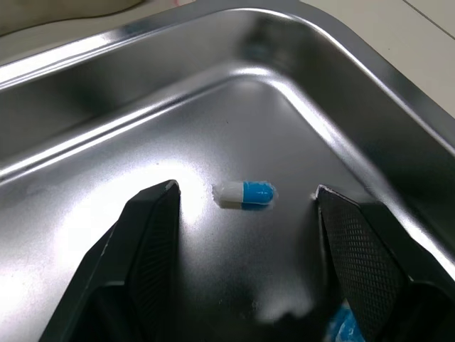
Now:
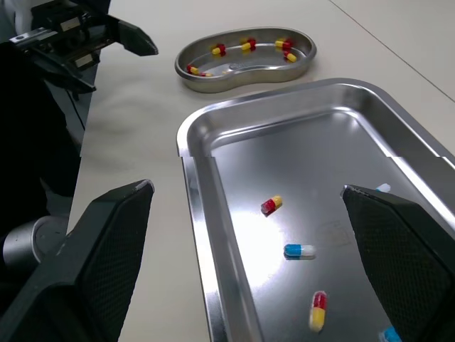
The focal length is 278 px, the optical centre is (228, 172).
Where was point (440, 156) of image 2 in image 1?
out of view
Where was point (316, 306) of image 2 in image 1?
out of view
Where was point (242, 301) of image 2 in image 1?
out of view
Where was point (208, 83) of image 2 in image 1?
out of view
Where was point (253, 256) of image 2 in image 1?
out of view
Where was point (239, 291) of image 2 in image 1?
out of view
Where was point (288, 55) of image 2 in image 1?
out of view
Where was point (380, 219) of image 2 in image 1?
on the gripper
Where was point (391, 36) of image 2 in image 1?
out of view
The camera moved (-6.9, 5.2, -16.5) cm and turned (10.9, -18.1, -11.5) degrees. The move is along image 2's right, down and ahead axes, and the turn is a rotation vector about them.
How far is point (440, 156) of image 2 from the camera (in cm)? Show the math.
Same point in image 1: out of view, so can't triangulate
Estimated depth ≈ 22.1 cm
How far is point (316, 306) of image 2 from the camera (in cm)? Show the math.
Same point in image 1: out of view, so can't triangulate
Estimated depth ≈ 17.7 cm
